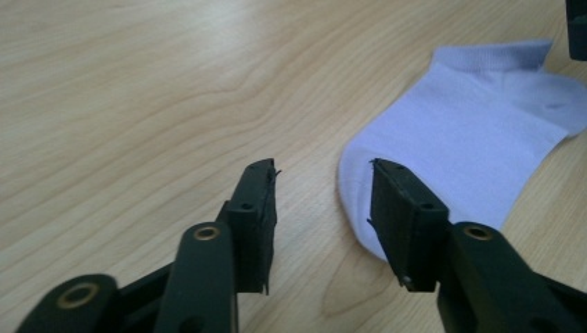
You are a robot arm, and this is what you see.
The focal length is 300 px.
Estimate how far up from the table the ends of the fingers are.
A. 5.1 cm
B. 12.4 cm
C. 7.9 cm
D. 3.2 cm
D.
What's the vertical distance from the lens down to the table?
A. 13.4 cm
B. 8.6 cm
A.
